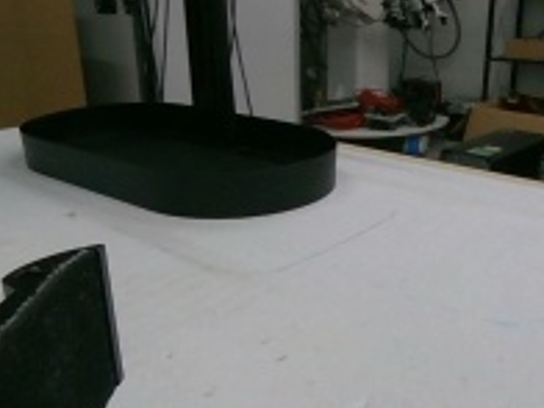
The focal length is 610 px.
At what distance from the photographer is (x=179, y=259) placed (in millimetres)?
331

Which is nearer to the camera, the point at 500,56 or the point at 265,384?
the point at 265,384

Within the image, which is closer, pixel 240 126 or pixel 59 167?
pixel 59 167

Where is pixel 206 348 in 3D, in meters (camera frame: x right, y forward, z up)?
(-0.026, 0.245, -0.059)

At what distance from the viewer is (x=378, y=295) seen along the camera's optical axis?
0.280 m

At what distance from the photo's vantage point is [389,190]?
43.4cm

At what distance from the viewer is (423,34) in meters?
3.566

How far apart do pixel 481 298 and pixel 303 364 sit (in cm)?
9.6

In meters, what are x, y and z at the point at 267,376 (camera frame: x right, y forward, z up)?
(-0.001, 0.224, -0.065)

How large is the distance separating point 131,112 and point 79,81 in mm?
1567

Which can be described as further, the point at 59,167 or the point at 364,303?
the point at 59,167

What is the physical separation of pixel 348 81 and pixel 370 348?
10.478ft

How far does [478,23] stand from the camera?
3.354 metres

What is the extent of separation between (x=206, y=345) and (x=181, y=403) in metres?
0.038

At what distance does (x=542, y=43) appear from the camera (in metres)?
2.984

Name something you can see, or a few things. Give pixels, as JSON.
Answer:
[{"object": "tray", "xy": [179, 162]}]

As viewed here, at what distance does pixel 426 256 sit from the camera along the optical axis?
318 millimetres

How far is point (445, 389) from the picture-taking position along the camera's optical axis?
208 mm
